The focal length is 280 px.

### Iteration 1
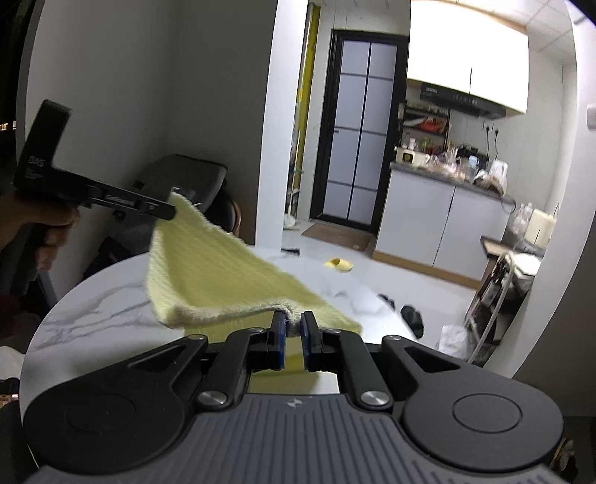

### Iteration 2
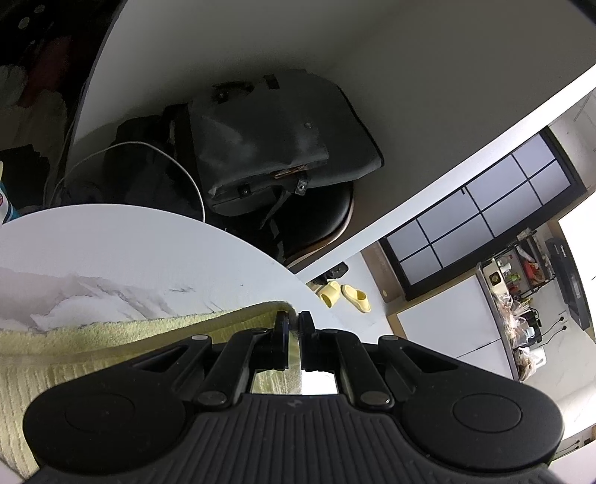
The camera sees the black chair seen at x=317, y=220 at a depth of 2.0 ft.
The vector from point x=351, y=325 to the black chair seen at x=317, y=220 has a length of 3.9 ft.
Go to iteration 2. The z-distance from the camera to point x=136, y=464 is 0.1 ft.
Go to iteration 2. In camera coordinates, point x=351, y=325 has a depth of 5.3 ft.
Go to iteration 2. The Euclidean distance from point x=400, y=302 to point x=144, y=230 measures 7.4 ft.
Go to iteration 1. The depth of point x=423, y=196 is 5.9 ft.
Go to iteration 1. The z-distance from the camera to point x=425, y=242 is 6.3 ft.
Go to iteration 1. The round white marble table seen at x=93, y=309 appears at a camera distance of 1.1 ft.
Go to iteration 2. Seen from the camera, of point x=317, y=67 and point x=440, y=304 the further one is point x=440, y=304.
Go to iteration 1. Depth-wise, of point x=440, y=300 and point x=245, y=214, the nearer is point x=245, y=214.
